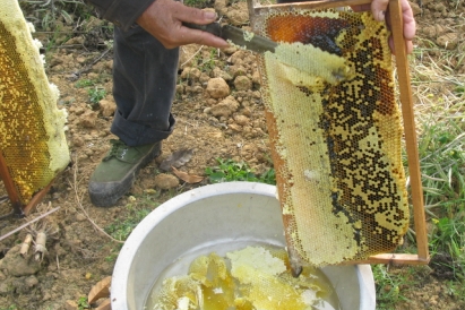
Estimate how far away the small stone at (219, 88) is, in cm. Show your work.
Edges: (206, 88), (229, 88)
Actual size ≈ 13.2 cm
Size in the image = 229 - 206 = 23 px
Focal length ≈ 560 px
Depth = focal length * actual size / size in the image = 560 * 13.2 / 23 = 321.4 cm
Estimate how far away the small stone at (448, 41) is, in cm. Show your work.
Edges: (435, 40), (458, 40)
Actual size ≈ 14.1 cm
Size in the image = 458 - 435 = 23 px
Depth = focal length * actual size / size in the image = 560 * 14.1 / 23 = 343.3 cm
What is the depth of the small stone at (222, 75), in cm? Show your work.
Edges: (212, 71), (232, 77)
Actual size ≈ 12.3 cm
Size in the image = sqrt((232 - 212)^2 + (77 - 71)^2) = 21 px
Depth = focal length * actual size / size in the image = 560 * 12.3 / 21 = 328.0 cm
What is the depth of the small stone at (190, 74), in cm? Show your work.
Edges: (181, 72), (201, 74)
Actual size ≈ 11.8 cm
Size in the image = sqrt((201 - 181)^2 + (74 - 72)^2) = 20 px
Depth = focal length * actual size / size in the image = 560 * 11.8 / 20 = 330.4 cm
